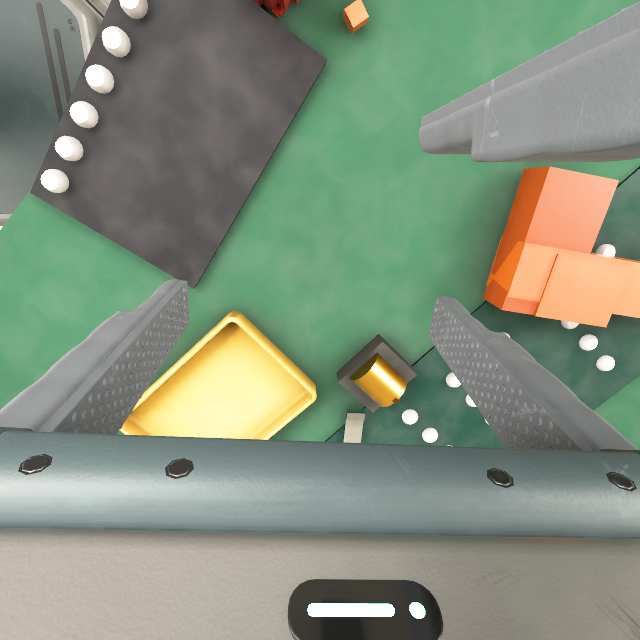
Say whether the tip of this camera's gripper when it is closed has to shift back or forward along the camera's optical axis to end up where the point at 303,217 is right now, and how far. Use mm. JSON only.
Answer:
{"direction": "forward", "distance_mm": 207}

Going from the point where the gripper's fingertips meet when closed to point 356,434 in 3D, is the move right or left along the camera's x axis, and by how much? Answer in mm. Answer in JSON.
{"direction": "right", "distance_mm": 50}

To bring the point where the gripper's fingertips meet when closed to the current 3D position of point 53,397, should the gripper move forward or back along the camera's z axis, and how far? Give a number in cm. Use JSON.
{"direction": "back", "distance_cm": 10.8}

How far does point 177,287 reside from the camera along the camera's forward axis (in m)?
0.187

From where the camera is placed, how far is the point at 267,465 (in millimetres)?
71

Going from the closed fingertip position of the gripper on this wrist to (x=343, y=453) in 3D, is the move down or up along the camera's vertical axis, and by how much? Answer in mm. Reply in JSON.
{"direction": "down", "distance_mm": 31}

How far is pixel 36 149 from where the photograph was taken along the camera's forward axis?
2.605ft

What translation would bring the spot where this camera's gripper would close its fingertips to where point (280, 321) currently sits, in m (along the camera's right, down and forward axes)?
(-0.042, 0.007, 0.244)

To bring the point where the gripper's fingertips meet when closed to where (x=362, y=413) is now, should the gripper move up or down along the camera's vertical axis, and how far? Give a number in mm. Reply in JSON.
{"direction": "down", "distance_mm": 120}

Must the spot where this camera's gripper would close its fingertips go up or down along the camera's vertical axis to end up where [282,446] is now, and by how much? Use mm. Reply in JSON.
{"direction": "down", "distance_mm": 30}

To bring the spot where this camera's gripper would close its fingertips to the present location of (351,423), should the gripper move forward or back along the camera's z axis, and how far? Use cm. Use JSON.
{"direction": "forward", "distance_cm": 28.2}

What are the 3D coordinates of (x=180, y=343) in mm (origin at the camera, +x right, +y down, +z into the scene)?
(-162, 27, 456)

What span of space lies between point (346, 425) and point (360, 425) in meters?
0.018

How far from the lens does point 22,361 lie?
45.4 centimetres

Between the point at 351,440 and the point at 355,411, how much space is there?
0.043 m

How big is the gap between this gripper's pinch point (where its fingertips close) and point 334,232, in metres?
0.233

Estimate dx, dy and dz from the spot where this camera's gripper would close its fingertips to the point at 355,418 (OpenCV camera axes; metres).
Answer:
(0.047, 0.127, 0.275)

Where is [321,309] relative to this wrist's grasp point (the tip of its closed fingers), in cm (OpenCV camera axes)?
(0.5, -0.7, 24.2)

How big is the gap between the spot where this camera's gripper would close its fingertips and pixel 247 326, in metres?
0.233

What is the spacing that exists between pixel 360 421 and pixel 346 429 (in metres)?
0.021
